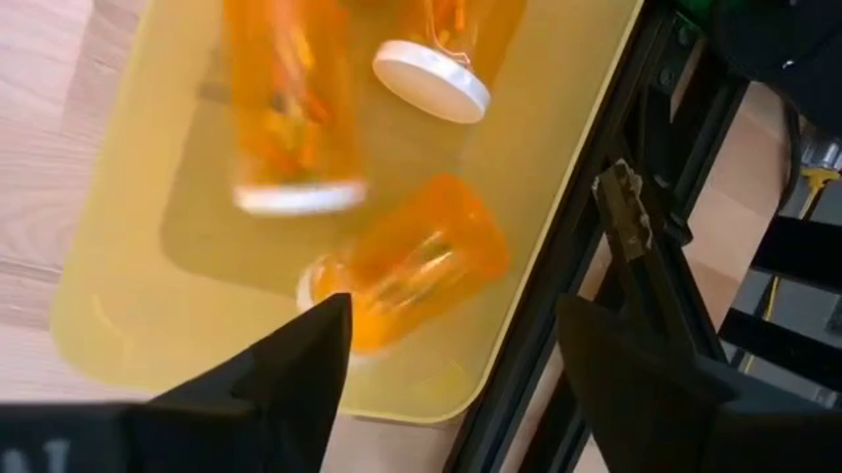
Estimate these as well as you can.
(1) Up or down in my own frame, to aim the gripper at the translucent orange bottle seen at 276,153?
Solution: up
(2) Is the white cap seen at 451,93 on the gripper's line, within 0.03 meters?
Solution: No
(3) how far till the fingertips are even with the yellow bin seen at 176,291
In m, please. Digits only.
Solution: 0.055
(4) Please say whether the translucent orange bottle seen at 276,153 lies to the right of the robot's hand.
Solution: No
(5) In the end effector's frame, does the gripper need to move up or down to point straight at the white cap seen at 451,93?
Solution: up
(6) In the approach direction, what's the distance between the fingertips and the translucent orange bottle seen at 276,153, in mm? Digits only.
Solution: 65
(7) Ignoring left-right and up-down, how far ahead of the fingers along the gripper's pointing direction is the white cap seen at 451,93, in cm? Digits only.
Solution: 6.0
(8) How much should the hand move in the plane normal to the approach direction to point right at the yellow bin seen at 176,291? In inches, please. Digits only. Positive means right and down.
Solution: -4.2, 0.9
